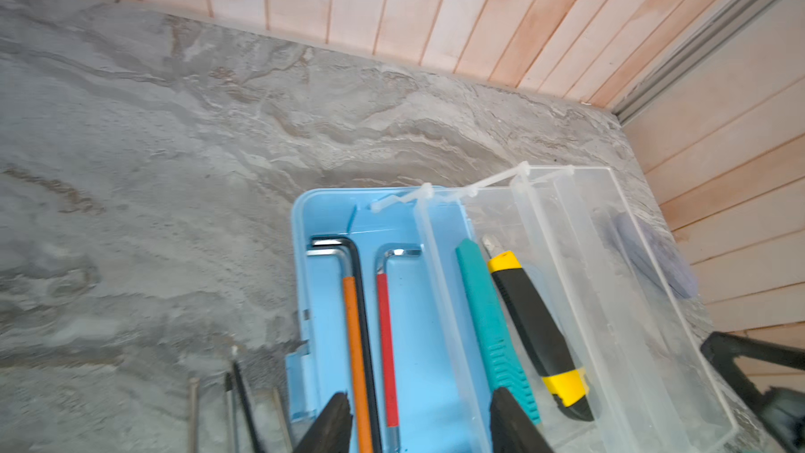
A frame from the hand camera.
Q1. Is 9 cm of forward travel too little to carry the fingertips to the point where they line up with the yellow-and-black utility knife near <534, 330>?
1) Yes
2) No
A1. 1)

Q2. which way should the gripper go, right or left, to line up with the yellow-and-black utility knife near <534, 330>?
1) left
2) right
A2. 2)

Q3. gripper goes 5.6 cm forward, fingertips past the teal utility knife near <493, 330>?
1) No
2) Yes
A3. 1)

Q4. In the frame, are the jaws right or left of the teal utility knife near <493, 330>?
1) right
2) left
A4. 2)

